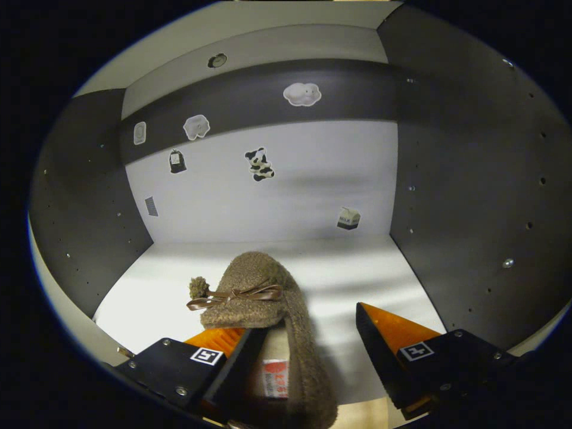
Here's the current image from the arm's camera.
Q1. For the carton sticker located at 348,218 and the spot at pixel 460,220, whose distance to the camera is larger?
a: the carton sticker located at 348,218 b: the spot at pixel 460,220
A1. a: the carton sticker located at 348,218

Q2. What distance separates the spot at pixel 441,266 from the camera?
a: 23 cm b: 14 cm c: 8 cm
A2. b: 14 cm

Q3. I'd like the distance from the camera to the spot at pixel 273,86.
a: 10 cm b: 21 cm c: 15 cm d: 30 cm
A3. b: 21 cm

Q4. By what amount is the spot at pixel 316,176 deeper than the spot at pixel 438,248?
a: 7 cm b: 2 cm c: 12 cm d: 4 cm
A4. c: 12 cm

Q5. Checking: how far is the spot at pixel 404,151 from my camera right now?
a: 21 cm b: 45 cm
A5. a: 21 cm

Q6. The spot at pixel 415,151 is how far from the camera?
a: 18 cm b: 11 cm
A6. a: 18 cm

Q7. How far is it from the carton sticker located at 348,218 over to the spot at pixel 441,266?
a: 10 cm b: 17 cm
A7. b: 17 cm

